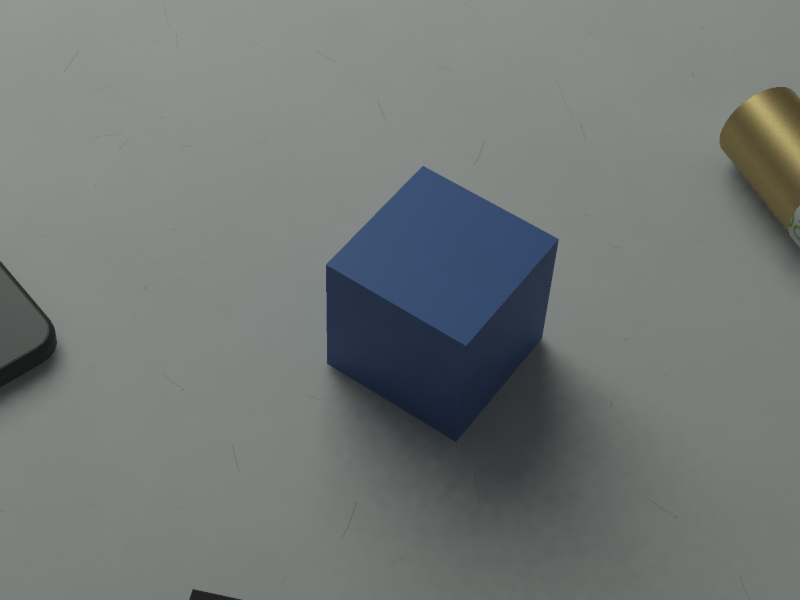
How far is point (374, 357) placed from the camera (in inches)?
19.58

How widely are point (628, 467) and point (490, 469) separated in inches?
1.74

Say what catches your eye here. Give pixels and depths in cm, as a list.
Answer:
- cube [438,301]: 47.0 cm

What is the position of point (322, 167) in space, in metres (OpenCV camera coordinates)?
(-0.029, -0.049, 0.574)

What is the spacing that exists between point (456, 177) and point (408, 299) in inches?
4.45

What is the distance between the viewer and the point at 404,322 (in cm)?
47.3

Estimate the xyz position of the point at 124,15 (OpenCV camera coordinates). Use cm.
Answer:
(-11.0, -11.4, 62.2)

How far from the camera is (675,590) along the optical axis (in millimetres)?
471

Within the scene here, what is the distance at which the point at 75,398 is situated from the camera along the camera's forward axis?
0.507 metres

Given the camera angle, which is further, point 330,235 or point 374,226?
point 330,235

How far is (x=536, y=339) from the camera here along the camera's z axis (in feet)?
1.715

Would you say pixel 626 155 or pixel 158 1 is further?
pixel 158 1

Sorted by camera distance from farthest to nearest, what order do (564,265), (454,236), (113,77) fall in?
1. (113,77)
2. (564,265)
3. (454,236)

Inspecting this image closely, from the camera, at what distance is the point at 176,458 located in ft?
1.622

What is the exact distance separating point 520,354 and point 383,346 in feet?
0.170

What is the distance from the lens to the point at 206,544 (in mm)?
476

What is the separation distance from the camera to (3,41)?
0.610 meters

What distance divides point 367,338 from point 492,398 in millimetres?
50
